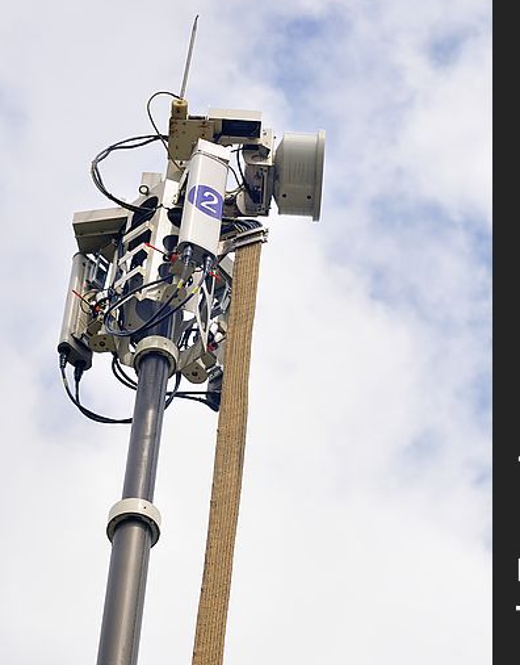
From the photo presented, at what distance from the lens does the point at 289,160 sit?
77.4ft

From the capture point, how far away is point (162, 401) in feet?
66.9

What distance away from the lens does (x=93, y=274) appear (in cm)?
2353

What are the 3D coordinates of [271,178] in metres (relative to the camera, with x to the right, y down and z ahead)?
(0.14, -1.95, 23.65)

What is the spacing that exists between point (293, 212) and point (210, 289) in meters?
2.29

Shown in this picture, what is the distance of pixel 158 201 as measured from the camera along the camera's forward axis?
75.8 ft

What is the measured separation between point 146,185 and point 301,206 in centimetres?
203

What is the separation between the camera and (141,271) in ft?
72.6

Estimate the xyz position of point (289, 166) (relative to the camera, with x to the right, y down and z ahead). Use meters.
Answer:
(0.37, -2.10, 23.62)

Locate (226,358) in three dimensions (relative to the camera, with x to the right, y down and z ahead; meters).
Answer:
(-0.37, 0.29, 20.91)

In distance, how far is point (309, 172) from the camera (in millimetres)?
23710

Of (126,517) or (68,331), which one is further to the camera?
(68,331)

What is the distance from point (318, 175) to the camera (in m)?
23.8

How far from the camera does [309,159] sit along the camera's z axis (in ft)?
77.6

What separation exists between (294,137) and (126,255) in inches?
109

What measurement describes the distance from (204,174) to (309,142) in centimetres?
199

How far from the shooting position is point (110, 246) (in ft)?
77.4

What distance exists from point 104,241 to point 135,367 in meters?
2.85

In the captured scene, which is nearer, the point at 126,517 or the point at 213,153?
the point at 126,517

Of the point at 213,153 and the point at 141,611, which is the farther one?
the point at 213,153

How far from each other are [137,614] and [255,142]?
7655 millimetres
